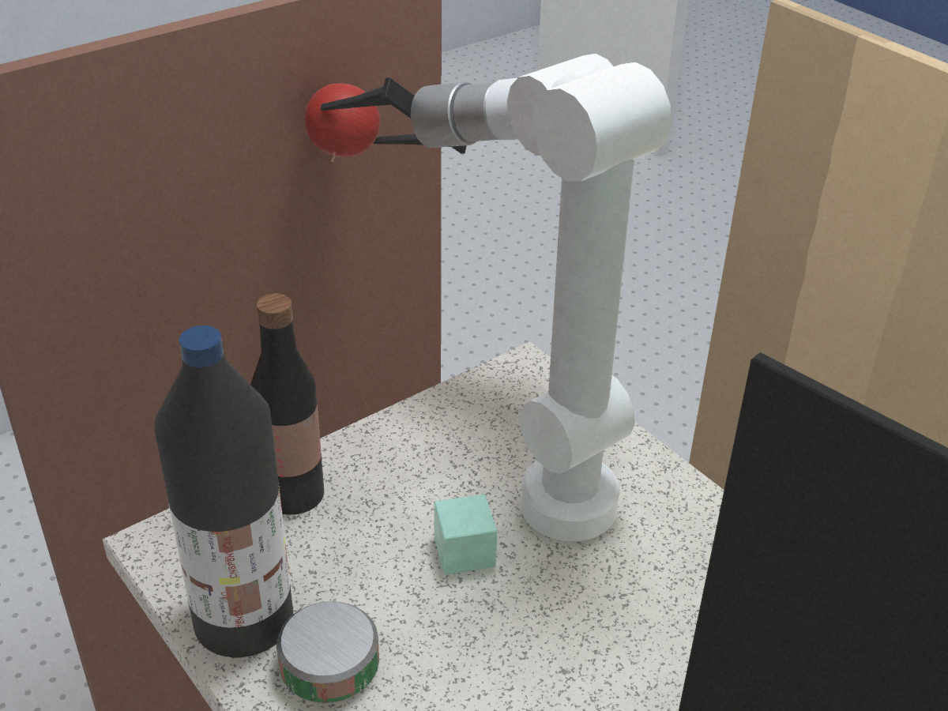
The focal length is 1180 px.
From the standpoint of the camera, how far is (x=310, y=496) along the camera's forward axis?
1.143 metres

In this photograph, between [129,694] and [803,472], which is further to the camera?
[129,694]

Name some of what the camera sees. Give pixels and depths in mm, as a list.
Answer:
- bottle (224, 500): 898 mm
- cube (464, 534): 1064 mm

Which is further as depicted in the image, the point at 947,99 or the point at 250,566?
the point at 947,99

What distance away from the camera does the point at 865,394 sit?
4.783 feet

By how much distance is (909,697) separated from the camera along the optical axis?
1.981ft

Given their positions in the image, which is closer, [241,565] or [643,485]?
[241,565]

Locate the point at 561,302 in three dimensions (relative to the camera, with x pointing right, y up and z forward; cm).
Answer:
(7.4, 4.4, 99.3)

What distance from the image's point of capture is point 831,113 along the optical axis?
134.3 centimetres

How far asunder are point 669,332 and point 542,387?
4.561 feet

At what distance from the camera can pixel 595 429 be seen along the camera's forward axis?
1056 mm

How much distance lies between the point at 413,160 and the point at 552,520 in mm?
492

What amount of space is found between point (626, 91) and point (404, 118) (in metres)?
0.504

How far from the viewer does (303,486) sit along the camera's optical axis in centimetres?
112.9

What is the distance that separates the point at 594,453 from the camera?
1.074m

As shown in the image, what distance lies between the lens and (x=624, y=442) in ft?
4.068

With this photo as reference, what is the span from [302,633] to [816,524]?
52.7cm

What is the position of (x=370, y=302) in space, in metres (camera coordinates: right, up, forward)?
(-0.127, 0.065, 1.456)
